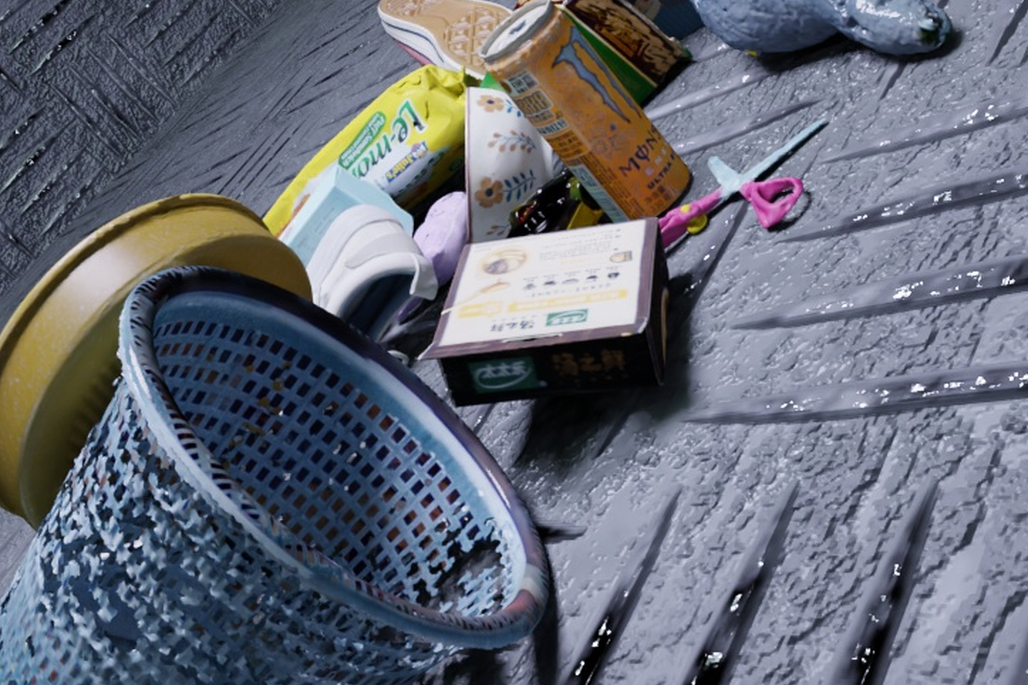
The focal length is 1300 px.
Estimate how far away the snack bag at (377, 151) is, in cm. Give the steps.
Edges: (276, 235), (462, 73)
Actual size ≈ 20.8 cm
Apparent size = √((462 - 276)² + (235 - 73)²) = 247 px
Distance from the camera = focal length × actual size / apparent size = 1300 × 20.8 / 247 = 109.5 cm
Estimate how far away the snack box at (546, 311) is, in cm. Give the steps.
Edges: (422, 355), (667, 328)
Actual size ≈ 13.0 cm
Apparent size = √((667 - 422)² + (355 - 328)²) = 246 px
Distance from the camera = focal length × actual size / apparent size = 1300 × 13.0 / 246 = 68.7 cm
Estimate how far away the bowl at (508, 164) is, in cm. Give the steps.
Edges: (491, 87), (491, 240)
Actual size ≈ 11.0 cm
Apparent size = 240 - 87 = 153 px
Distance from the camera = focal length × actual size / apparent size = 1300 × 11.0 / 153 = 93.5 cm
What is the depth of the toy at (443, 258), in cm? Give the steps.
Edges: (458, 190), (404, 321)
Actual size ≈ 10.6 cm
Apparent size = √((458 - 404)² + (321 - 190)²) = 142 px
Distance from the camera = focal length × actual size / apparent size = 1300 × 10.6 / 142 = 97.0 cm
